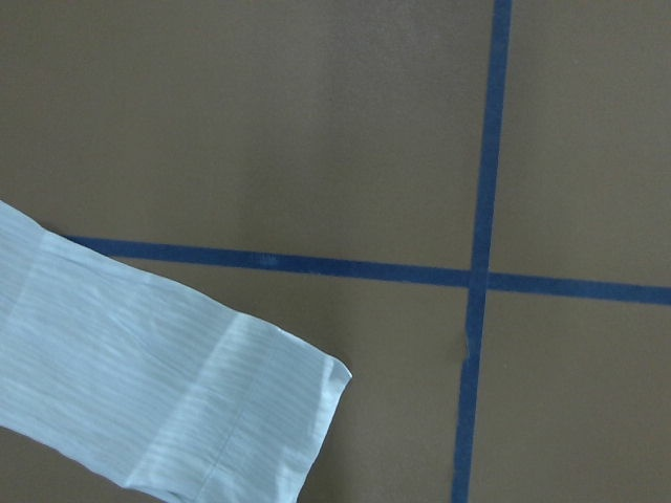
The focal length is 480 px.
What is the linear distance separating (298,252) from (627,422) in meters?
0.210

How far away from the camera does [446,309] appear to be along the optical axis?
278 mm

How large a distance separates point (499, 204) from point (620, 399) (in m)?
0.129

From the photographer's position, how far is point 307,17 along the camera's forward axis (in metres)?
0.281

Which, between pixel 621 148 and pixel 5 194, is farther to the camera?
pixel 5 194

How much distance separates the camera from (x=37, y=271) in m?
0.290

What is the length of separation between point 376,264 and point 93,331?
0.568 ft

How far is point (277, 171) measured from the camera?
283mm

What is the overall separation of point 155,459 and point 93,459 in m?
0.039

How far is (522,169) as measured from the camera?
27.4 centimetres

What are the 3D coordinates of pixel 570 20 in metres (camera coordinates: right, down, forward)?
(0.132, -0.130, 0.272)

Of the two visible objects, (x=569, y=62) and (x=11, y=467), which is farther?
(x=11, y=467)

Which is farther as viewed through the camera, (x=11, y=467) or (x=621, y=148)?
(x=11, y=467)

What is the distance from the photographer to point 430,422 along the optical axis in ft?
0.915

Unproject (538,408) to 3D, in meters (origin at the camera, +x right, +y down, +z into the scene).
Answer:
(0.114, 0.090, 0.275)

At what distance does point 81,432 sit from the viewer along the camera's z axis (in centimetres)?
28.9

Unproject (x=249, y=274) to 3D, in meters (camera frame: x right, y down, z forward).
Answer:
(-0.052, 0.014, 0.285)

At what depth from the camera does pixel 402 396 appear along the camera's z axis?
0.918 ft

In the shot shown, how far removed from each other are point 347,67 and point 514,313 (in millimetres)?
170

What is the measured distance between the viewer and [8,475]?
294mm

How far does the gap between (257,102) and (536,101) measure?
159mm
